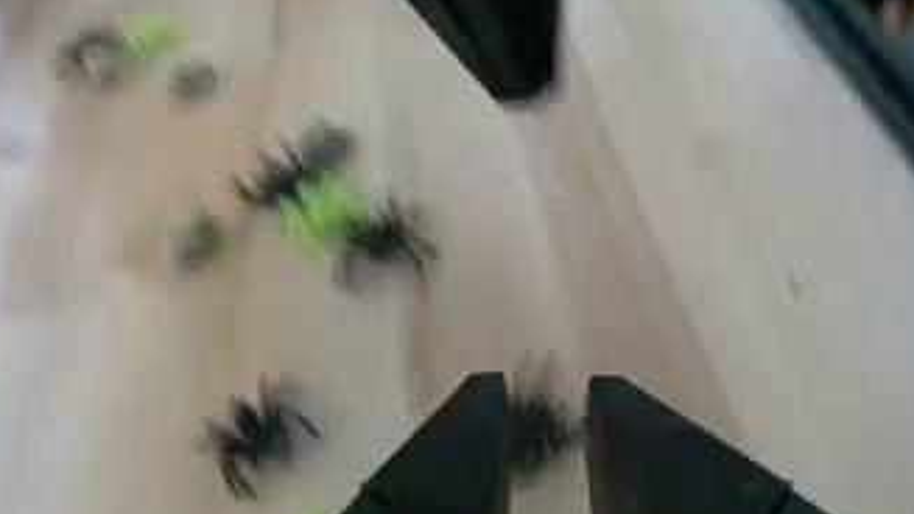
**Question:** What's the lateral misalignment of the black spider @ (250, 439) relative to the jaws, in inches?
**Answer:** My estimate is 2.5 in to the left.

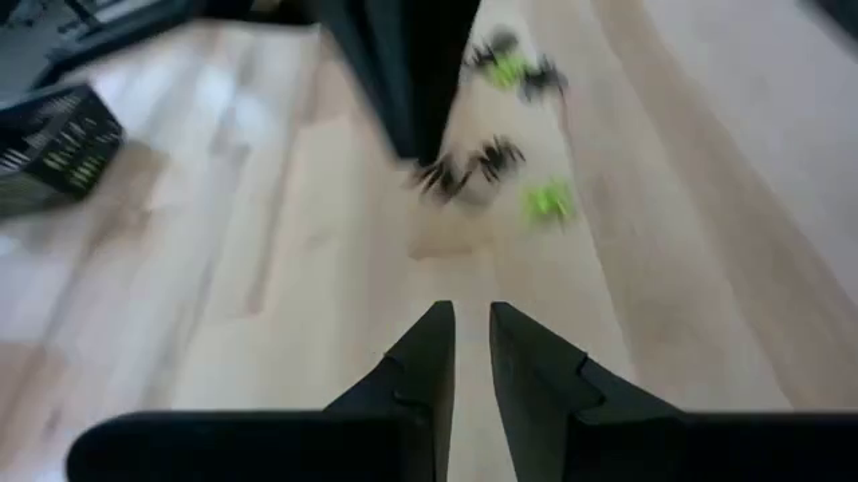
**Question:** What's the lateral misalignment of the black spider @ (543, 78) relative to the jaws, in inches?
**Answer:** My estimate is 2.2 in to the right.

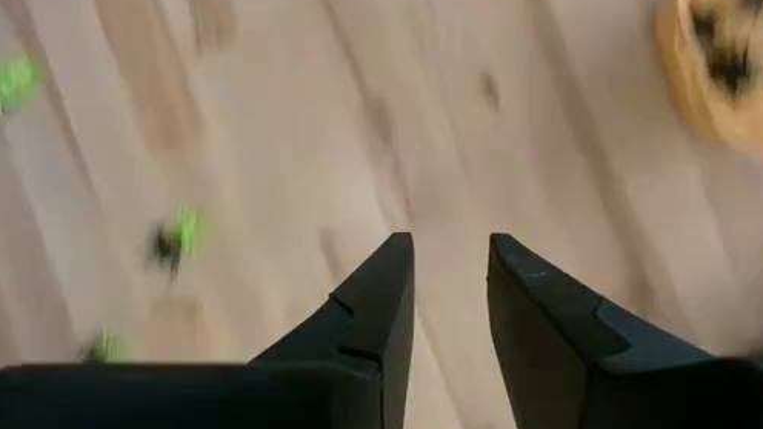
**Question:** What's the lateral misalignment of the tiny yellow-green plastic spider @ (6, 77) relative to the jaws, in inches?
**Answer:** My estimate is 10.9 in to the left.

